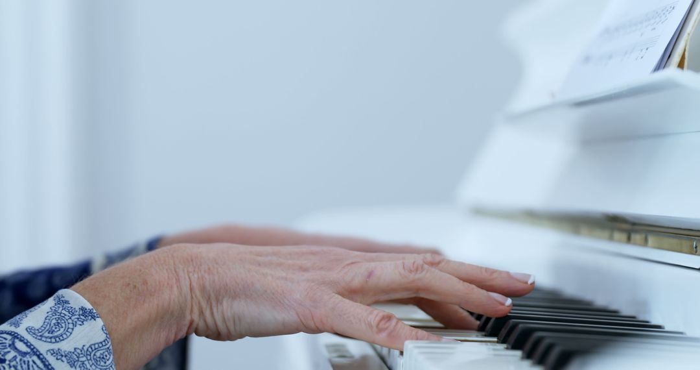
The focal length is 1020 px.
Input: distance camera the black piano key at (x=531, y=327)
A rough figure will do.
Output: 52 cm
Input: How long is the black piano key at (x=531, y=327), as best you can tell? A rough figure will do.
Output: 9 cm
